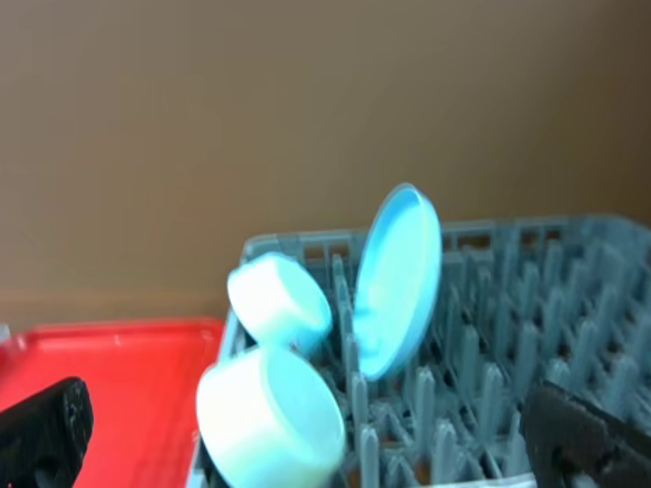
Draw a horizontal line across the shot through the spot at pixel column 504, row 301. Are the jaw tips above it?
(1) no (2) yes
1
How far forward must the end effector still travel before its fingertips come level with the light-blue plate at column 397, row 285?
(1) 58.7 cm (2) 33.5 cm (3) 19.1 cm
2
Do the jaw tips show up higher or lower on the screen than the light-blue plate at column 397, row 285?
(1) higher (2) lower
2
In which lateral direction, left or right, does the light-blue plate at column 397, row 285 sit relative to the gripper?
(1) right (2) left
1
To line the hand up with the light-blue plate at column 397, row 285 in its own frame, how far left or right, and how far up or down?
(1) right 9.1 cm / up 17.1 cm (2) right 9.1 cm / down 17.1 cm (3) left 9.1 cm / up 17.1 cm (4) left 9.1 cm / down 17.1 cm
2
